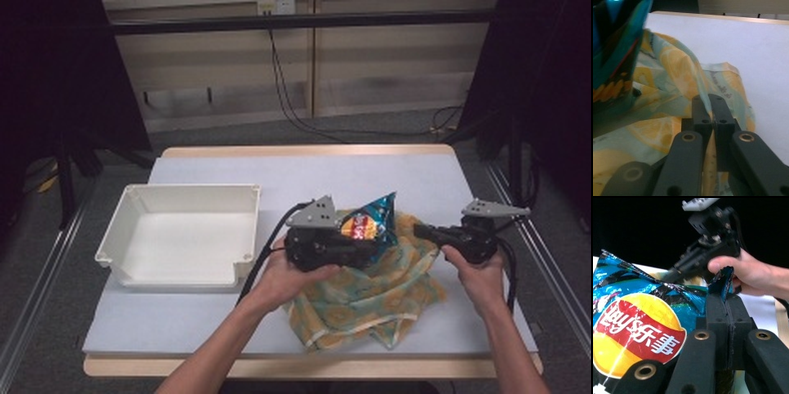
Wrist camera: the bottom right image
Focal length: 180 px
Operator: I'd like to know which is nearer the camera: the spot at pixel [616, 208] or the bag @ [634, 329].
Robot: It's the bag @ [634, 329].
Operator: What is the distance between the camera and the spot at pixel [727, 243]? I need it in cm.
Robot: Looks like 23.4 cm.
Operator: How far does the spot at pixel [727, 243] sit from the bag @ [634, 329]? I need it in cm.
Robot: 17.5 cm or so.
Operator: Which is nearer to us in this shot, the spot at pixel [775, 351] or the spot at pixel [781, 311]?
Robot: The nearer one is the spot at pixel [775, 351].
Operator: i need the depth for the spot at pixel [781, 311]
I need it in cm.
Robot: 36.8 cm.
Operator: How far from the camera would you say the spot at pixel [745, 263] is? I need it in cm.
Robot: Approximately 24.6 cm.
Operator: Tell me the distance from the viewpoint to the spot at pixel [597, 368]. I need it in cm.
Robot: Maybe 9.8 cm.
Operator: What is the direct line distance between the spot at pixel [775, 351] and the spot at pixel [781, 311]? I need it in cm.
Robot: Estimated: 35.0 cm.
